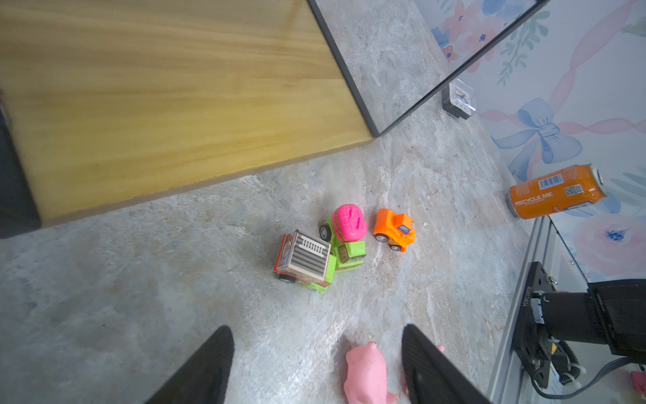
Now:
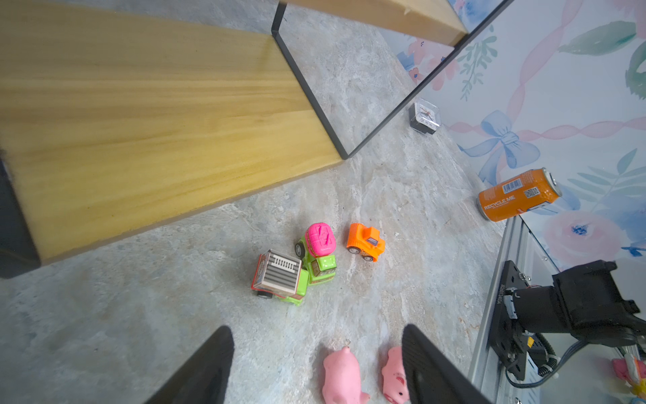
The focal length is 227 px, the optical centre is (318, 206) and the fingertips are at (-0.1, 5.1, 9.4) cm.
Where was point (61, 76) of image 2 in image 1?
[67, 10]
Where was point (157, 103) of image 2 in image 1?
[176, 54]
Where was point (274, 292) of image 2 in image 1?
[298, 276]
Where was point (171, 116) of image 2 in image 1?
[190, 70]
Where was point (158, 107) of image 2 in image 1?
[177, 58]
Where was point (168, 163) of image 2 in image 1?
[186, 123]
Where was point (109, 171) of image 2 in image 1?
[120, 126]
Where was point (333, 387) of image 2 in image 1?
[358, 385]
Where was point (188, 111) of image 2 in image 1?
[210, 67]
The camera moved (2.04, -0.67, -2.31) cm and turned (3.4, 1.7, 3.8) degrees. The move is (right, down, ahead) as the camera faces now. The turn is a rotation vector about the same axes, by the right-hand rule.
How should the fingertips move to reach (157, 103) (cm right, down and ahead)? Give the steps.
Same point in image 1: (176, 54)
Lens distortion: small
Without the rotation = (176, 54) rotated by (-3.4, -1.7, -3.8) degrees = (163, 80)
Shift in y = 80 - 103 = -23 px
Pixels from centre = 80 - 206 = -126 px
Depth = (focal length · move down - pixels from centre · move ahead) / shift = (227 · (-0.67) - (-126) · (-2.31)) / (-23) = (-152.09 - 291.06) / (-23) = -443.15 / (-23) = 19.3 cm
Right of the camera ≈ -13.7 cm
Down from the camera ≈ -8.2 cm
Offset = (right, down, depth) - fingertips = (-13.7, -8.2, 19.3) - (-0.1, 5.1, 9.4) = (-13.6, -13.3, 9.9) cm
If I closed now, would that point be between the fingertips? no
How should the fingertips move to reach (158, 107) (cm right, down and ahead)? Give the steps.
Same point in image 1: (177, 58)
Lens distortion: small, but non-square pixels can throw off triangulation
Depth by eye ≈ 20.0 cm
Right of the camera ≈ -14.0 cm
Down from the camera ≈ -8.2 cm
Offset = (right, down, depth) - fingertips = (-14.0, -8.2, 20.0) - (-0.1, 5.1, 9.4) = (-13.9, -13.3, 10.6) cm
If I closed now, would that point be between the fingertips? no
